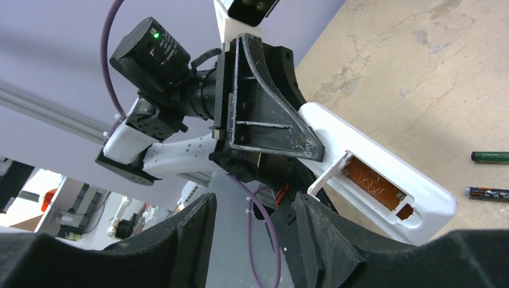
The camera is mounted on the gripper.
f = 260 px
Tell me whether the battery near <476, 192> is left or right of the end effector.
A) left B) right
B

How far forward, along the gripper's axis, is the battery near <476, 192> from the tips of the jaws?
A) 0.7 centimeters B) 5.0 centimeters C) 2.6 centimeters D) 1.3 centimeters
B

